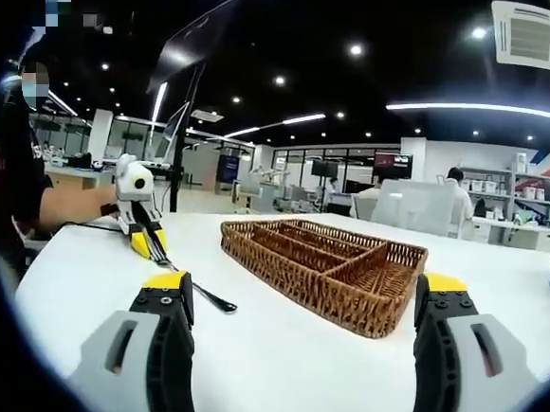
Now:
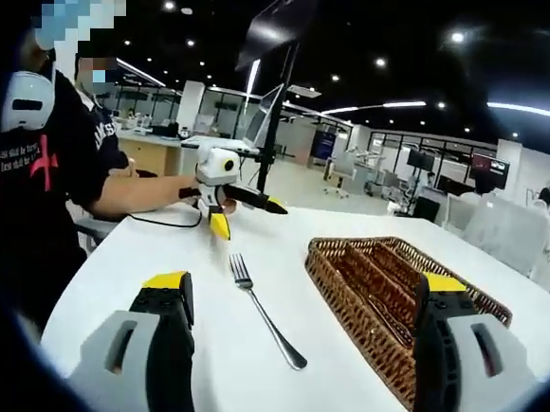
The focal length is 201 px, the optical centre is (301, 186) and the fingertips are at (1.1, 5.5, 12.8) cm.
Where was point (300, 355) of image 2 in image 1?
[228, 303]
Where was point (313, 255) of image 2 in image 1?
[225, 233]
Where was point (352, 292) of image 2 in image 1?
[269, 252]
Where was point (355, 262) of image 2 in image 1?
[263, 238]
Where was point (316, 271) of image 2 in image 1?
[231, 246]
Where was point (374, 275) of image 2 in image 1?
[281, 241]
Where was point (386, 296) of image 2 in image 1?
[296, 254]
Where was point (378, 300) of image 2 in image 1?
[291, 260]
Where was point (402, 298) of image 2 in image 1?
[309, 251]
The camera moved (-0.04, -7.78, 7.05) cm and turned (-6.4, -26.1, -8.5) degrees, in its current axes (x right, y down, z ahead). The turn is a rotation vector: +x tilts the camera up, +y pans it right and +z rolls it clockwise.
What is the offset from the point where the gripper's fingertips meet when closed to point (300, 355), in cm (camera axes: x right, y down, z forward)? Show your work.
Match in image 1: (228, 303)
Lens distortion: too large to triangulate
Estimated depth ≈ 16.1 cm
Right of the camera ≈ -0.1 cm
Down from the camera ≈ 18.5 cm
Offset = (right, down, depth) − fingertips = (-0.1, 18.5, 16.1) − (1.1, 5.5, 12.8) = (-1.2, 13.0, 3.3) cm
Between the fingers? no
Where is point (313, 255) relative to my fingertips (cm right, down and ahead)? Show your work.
Match in image 1: (225, 233)
Lens distortion: small
Corrected for the turn = (225, 233) rotated by (6.4, 26.1, 8.5) degrees = (316, 203)
Shift in y = 203 − 255 = -52 px
Pixels from centre = 203 − 186 = 17 px
Depth = (focal length × move down − pixels from centre × move ahead) ÷ shift = (201 × (-7.78) − 17 × 7.05) ÷ (-52) = (-1563.78 − 119.85) ÷ (-52) = -1683.63 ÷ (-52) = 32.4 cm
Right of the camera ≈ 2.0 cm
Down from the camera ≈ 11.5 cm
Offset = (right, down, depth) − fingertips = (2.0, 11.5, 32.4) − (1.1, 5.5, 12.8) = (0.9, 6.0, 19.6) cm
Between the fingers? no
